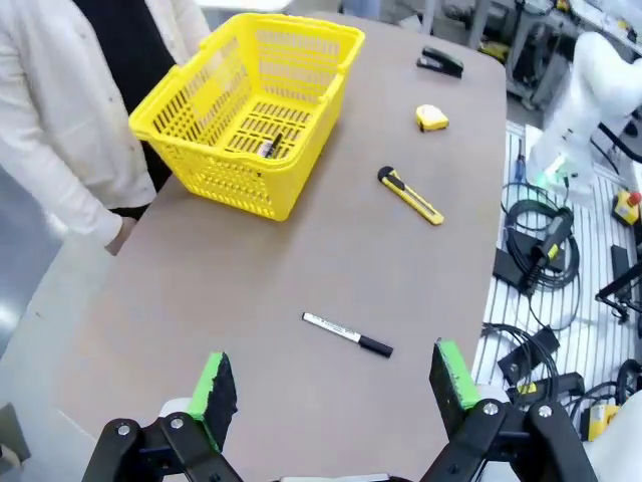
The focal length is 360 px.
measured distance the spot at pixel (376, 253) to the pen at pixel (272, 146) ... 28.1 centimeters
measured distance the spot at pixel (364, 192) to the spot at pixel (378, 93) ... 28.1 centimeters
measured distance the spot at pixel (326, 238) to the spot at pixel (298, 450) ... 32.2 centimeters
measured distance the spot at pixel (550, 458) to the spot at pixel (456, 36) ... 322.5 centimeters
